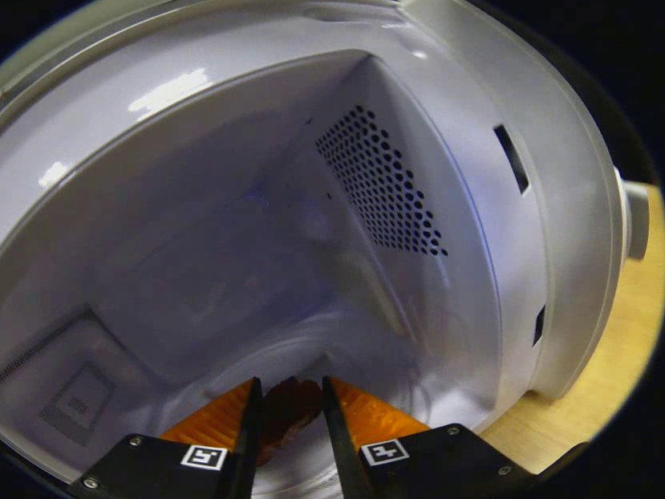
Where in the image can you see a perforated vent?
[383, 183]

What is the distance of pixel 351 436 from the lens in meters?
0.069

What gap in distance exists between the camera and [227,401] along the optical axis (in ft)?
0.290

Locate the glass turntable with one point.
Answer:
(402, 372)

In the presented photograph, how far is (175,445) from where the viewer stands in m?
0.045

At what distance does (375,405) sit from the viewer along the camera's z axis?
94 mm

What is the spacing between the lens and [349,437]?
6.8 cm

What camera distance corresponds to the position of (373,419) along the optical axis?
3.19 inches
